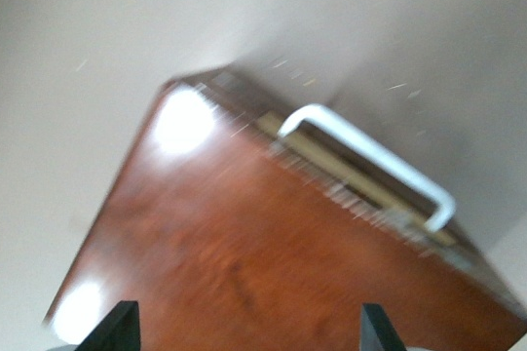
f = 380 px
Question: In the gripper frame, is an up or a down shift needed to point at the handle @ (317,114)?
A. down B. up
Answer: B

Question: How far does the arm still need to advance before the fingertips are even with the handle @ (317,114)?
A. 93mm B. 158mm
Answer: B

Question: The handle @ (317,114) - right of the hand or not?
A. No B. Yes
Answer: B

